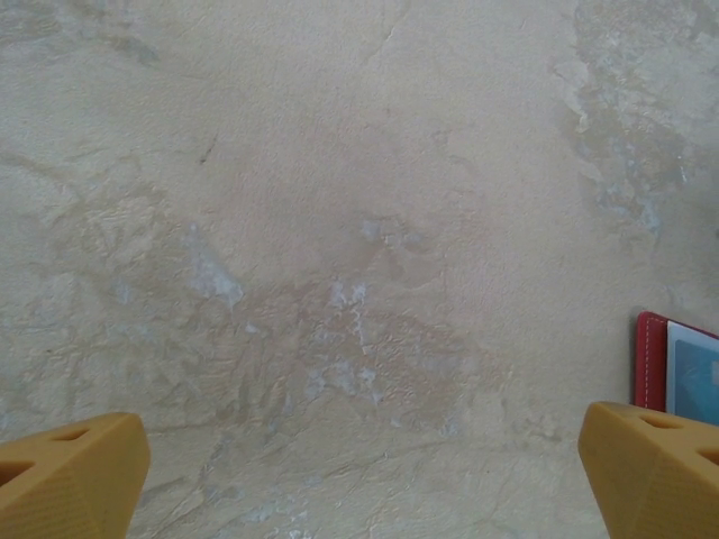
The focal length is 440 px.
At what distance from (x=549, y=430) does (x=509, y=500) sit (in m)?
0.034

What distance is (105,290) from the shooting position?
151mm

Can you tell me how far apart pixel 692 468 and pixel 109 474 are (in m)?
0.099

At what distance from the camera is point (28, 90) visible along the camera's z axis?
16.3 centimetres

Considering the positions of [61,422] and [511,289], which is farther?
[511,289]

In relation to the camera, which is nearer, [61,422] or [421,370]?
[61,422]

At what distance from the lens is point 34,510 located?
6.8 cm

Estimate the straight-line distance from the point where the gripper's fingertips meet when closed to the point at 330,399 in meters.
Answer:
0.070

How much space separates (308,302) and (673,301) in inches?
7.38

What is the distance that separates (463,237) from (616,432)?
126 mm

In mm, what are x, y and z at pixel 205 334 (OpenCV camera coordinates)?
(-54, 24, 156)

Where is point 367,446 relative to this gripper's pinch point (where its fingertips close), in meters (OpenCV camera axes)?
(0.004, 0.032, 0.067)

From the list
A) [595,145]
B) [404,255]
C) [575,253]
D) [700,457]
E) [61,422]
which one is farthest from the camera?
[595,145]

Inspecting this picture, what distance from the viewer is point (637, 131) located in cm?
24.9

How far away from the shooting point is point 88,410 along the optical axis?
0.459 feet

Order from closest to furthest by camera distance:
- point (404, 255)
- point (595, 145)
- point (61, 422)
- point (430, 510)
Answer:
1. point (61, 422)
2. point (430, 510)
3. point (404, 255)
4. point (595, 145)

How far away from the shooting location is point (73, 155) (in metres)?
0.161

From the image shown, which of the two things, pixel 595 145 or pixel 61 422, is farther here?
pixel 595 145

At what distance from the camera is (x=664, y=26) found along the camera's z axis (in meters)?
0.284

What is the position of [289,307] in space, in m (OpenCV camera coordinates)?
(-0.025, 0.015, 0.167)

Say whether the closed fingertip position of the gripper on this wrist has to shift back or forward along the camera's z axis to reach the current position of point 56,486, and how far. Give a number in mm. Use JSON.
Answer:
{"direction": "back", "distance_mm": 22}

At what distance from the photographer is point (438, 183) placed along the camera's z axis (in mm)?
201

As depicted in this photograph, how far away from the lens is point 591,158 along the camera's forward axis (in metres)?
0.233

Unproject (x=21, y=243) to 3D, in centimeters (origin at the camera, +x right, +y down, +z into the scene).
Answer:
(-11.4, -0.8, 14.8)

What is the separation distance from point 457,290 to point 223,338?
98mm

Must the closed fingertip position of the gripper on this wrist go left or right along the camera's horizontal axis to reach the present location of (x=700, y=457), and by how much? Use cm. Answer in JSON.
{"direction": "right", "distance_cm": 5.1}

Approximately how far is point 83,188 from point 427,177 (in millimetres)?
139
